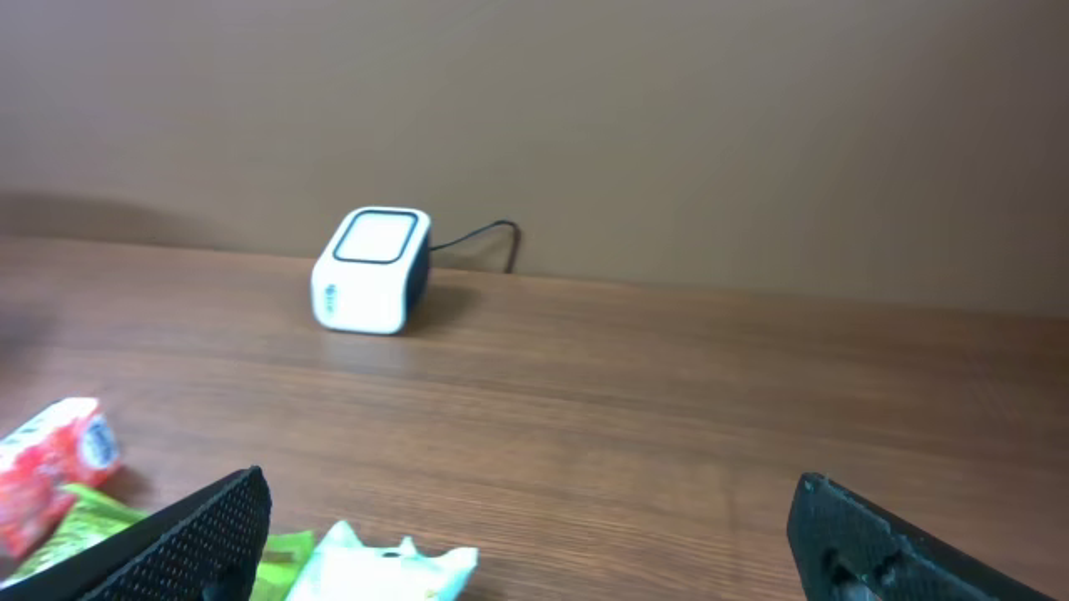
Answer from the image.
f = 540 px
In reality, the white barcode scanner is four inches wide.
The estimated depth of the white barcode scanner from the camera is nineteen inches.
